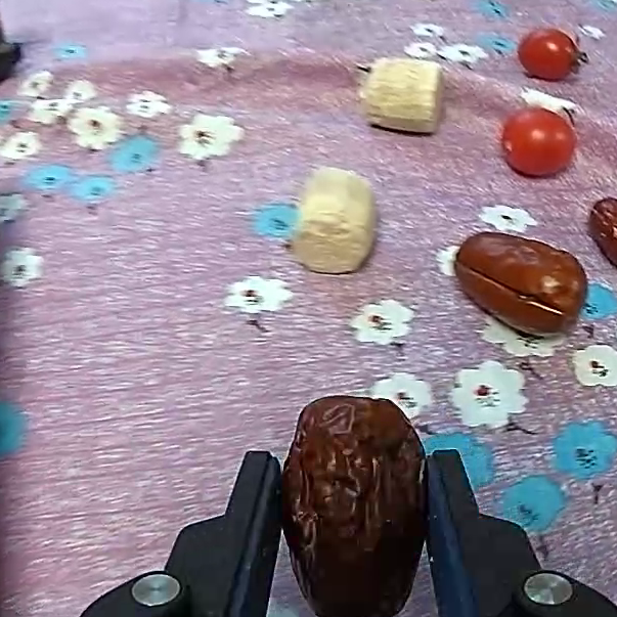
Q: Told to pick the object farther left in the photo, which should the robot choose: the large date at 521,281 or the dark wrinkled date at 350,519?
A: The dark wrinkled date
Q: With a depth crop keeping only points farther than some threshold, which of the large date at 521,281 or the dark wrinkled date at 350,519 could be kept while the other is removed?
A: The large date
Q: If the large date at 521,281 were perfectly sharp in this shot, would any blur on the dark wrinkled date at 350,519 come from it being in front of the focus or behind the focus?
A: In front of the focus
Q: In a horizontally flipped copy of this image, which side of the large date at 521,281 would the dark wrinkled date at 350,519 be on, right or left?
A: Right
